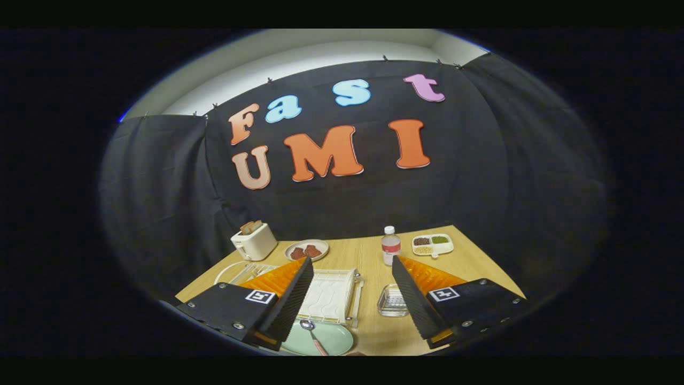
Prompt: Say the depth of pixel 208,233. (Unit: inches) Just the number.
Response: 35.0

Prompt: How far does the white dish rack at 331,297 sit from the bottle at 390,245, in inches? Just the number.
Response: 9.7

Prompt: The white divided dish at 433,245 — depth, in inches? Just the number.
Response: 22.8

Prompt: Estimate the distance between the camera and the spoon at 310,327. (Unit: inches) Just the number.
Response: 11.7

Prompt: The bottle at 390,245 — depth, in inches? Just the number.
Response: 19.5

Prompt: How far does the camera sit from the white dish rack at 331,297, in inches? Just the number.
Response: 16.6

